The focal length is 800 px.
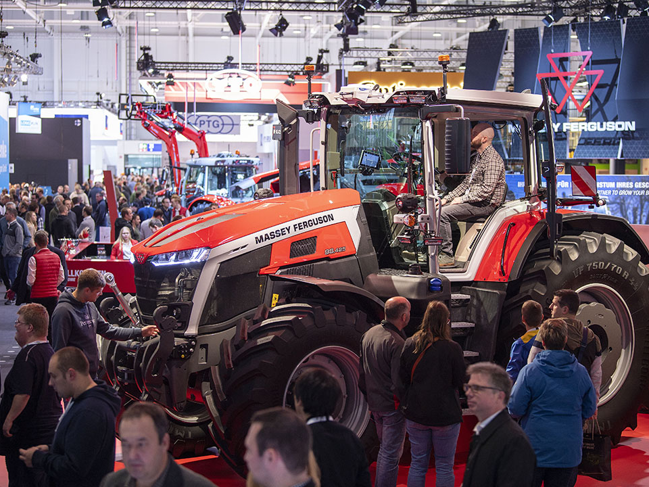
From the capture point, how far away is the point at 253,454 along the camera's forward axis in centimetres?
270

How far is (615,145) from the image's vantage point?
45.9 ft

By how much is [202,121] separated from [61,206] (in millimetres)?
24625

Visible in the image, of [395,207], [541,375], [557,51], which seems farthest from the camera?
[557,51]

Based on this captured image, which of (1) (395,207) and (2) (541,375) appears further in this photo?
(1) (395,207)

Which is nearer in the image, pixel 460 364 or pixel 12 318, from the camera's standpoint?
pixel 460 364

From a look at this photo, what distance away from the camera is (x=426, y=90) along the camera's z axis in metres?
6.10

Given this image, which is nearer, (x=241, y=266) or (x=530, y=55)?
(x=241, y=266)

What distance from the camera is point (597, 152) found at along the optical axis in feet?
46.6

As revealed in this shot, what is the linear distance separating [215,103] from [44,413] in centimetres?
3185

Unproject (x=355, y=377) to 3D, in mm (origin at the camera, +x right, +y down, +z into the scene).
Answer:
(223, 966, 5798)

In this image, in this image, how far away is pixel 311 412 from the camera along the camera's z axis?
3.30 m

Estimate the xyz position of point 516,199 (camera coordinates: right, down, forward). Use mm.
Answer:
(1704, -388, 7106)

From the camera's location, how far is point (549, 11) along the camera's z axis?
21.3 metres

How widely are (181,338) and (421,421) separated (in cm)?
174

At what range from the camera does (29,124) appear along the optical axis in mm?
30165

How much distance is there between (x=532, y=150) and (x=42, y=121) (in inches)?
1055

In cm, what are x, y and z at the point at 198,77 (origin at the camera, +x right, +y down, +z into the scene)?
(-543, -714, 3462)

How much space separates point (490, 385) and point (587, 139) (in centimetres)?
1184

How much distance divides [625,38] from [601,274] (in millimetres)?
8483

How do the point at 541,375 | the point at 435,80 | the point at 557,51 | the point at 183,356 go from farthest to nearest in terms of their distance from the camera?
the point at 435,80
the point at 557,51
the point at 183,356
the point at 541,375

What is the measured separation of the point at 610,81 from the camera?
13.9m

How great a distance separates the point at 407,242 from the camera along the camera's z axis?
240 inches
